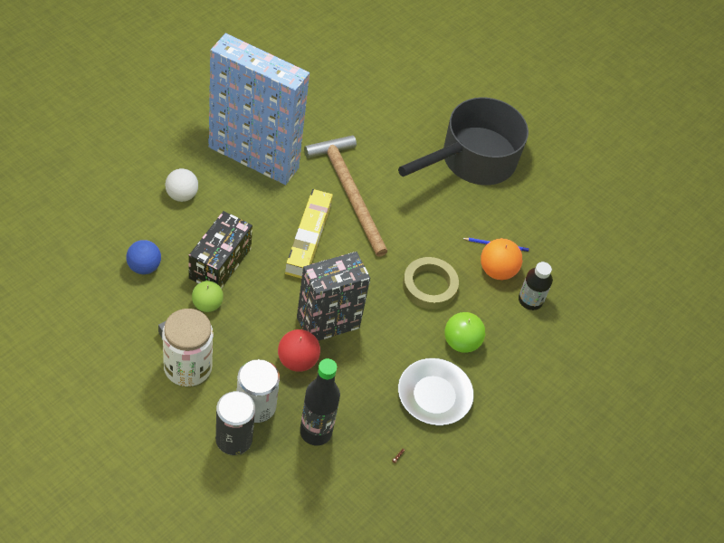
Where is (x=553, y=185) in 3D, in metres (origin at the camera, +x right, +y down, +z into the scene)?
(0.415, -0.185, 2.578)

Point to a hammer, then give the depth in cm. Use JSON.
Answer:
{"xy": [348, 185], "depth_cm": 248.0}

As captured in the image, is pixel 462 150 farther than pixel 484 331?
Yes

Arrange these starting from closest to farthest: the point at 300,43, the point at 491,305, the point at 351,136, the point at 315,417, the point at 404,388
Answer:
the point at 315,417, the point at 404,388, the point at 491,305, the point at 351,136, the point at 300,43

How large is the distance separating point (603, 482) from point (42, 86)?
1.43m

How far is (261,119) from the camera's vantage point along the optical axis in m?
2.37

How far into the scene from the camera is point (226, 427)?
6.692 ft

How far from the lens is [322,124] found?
102.48 inches

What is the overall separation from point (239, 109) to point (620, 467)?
3.327 feet

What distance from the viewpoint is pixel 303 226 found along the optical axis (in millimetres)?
2386

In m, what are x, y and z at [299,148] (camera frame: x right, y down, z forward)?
(-0.130, -0.253, 2.460)

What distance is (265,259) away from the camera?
7.802 feet

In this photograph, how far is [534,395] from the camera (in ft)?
7.44

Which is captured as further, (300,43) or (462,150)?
(300,43)

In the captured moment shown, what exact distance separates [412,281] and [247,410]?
0.49m

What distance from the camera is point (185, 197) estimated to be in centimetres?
240.1

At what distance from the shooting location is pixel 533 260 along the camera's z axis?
2455 millimetres

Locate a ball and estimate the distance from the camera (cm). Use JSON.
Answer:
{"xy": [181, 185], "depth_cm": 238.5}

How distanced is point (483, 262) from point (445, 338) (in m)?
0.19
